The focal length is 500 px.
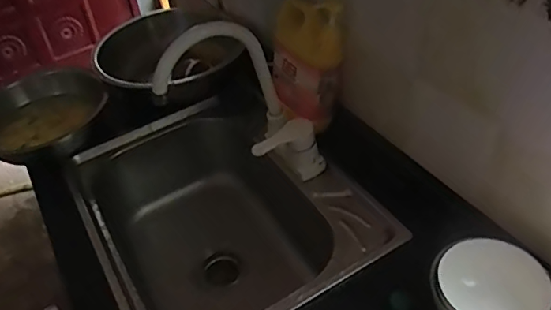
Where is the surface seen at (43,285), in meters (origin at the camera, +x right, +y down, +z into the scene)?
(-0.762, 0.427, 1.631)

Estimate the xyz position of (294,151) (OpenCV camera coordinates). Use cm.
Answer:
(3.0, -0.5, 80.4)

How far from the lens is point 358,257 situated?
72.0 cm

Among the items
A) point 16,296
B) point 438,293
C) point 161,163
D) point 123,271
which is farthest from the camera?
point 16,296

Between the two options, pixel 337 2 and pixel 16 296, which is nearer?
pixel 337 2

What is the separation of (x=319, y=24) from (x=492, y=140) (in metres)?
0.324

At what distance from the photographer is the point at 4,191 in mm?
1817

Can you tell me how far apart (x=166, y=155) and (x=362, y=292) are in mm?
527

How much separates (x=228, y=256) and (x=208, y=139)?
0.252 m

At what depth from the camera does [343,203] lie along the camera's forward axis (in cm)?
79.4

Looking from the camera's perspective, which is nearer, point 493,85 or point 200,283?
point 493,85

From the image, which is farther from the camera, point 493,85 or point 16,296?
point 16,296

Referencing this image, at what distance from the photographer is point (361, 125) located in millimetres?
830

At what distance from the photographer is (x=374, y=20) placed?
75.4cm

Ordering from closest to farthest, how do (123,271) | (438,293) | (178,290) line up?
(438,293)
(123,271)
(178,290)

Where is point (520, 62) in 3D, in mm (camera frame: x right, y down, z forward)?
(301, -113, 619)

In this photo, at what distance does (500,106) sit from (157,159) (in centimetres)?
66.0

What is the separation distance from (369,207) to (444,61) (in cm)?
24.4

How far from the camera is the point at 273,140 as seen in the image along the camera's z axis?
31.54 inches

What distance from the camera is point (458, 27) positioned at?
66.8 centimetres

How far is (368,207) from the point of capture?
0.780 meters

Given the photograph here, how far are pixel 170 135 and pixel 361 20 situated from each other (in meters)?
0.453

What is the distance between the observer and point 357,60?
801 millimetres
